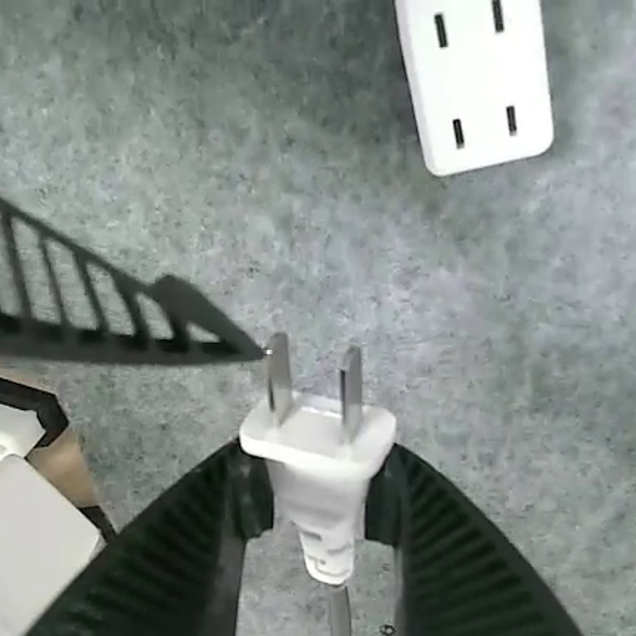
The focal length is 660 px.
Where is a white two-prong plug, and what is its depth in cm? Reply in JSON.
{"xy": [316, 444], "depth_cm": 10.7}
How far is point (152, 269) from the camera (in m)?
0.196
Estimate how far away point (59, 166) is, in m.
0.184
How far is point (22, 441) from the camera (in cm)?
21.9
